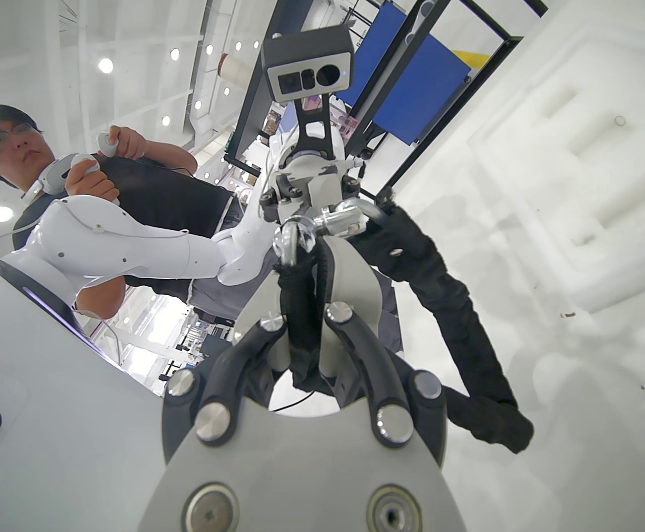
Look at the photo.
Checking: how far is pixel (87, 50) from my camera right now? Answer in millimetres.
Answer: 2843 millimetres
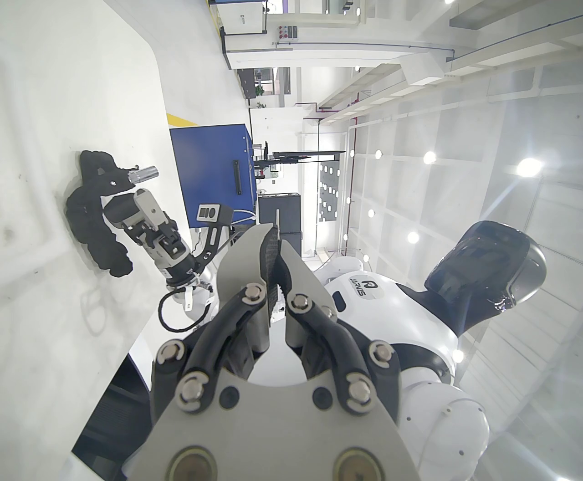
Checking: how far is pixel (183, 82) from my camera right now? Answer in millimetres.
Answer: 2352 millimetres
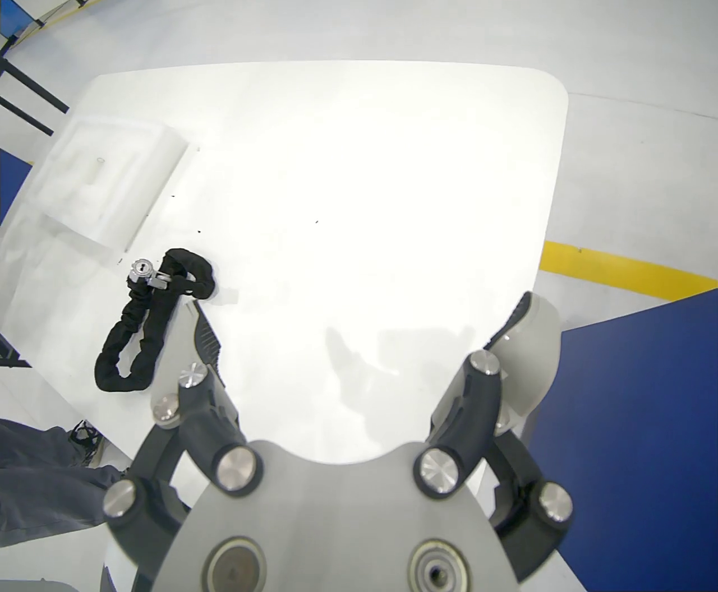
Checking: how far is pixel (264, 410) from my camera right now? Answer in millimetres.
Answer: 283 millimetres
